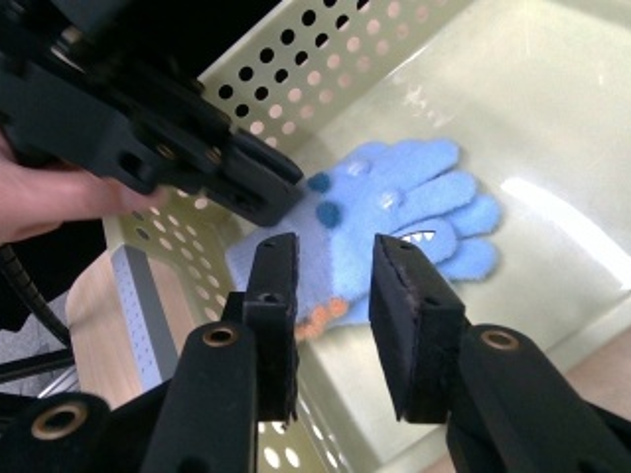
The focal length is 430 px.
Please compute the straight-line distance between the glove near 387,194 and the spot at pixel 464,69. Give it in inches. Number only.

4.0

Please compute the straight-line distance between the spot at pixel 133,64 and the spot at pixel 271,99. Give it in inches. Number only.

3.6

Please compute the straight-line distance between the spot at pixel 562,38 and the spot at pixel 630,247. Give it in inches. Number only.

5.0

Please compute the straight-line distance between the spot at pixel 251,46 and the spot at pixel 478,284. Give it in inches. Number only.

6.6

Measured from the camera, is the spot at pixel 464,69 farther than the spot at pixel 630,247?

yes

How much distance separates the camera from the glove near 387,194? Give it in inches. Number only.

8.5

